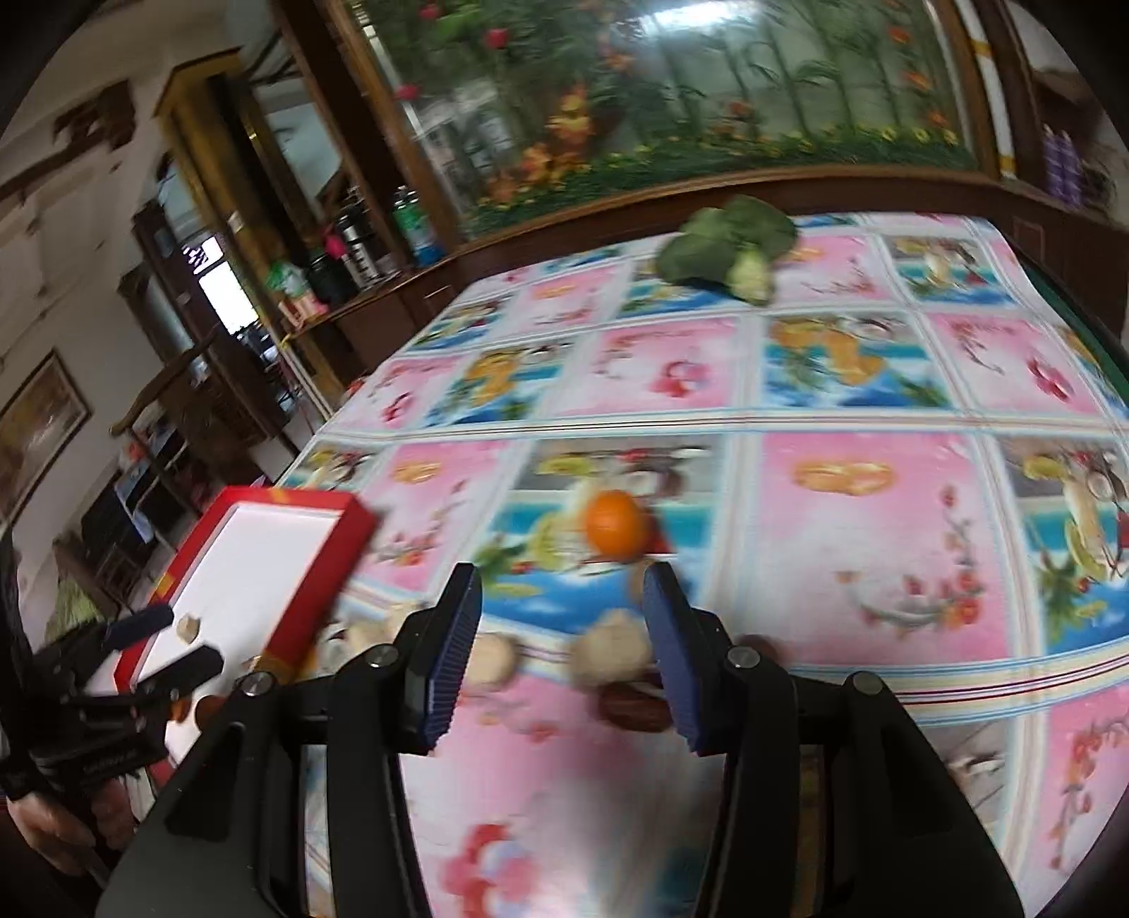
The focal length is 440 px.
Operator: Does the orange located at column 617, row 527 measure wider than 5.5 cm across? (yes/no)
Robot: No.
